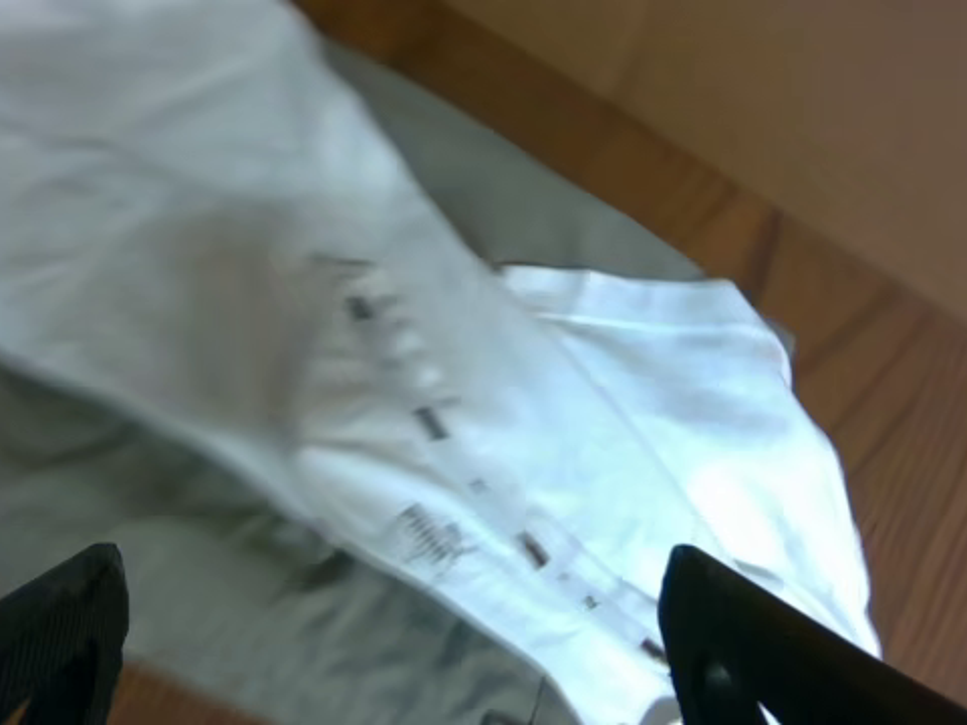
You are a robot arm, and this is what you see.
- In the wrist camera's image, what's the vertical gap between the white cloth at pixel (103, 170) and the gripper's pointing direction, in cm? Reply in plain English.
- Relative to where the jaws point in the wrist view, the white cloth is 3.0 cm up.
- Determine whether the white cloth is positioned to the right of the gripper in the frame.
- no
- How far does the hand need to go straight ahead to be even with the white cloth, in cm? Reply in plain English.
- For the fingertips to be even with the white cloth, the arm must advance 20.9 cm.
